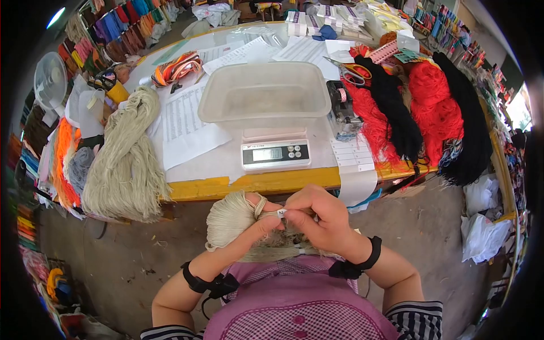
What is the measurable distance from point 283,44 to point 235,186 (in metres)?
0.613

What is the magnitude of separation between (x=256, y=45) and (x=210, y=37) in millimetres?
356

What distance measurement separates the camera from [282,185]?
1.223 feet

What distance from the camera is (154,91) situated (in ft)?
1.625

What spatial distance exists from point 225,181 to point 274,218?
7.60 inches

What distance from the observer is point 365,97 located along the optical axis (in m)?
0.449

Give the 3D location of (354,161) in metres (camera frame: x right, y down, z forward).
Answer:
(0.194, -0.022, 0.379)

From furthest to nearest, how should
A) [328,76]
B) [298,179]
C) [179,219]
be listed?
1. [179,219]
2. [328,76]
3. [298,179]

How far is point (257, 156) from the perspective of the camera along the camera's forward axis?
374mm

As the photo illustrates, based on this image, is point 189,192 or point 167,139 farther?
point 167,139

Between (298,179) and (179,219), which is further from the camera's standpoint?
(179,219)

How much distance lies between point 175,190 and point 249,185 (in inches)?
7.32

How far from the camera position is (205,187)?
14.95 inches

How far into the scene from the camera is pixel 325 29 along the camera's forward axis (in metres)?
0.599

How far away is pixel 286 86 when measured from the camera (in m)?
0.435

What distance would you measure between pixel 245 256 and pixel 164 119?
1.610ft

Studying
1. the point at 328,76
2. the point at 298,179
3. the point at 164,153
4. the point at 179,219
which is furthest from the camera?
the point at 179,219

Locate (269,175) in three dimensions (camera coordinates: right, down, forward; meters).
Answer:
(-0.006, 0.011, 0.383)

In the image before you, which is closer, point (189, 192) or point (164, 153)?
point (189, 192)

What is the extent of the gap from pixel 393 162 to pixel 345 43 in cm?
51.1

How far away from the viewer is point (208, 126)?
450mm

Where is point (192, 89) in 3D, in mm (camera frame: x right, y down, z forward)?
(-269, -273, 502)

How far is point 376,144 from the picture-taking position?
402 mm
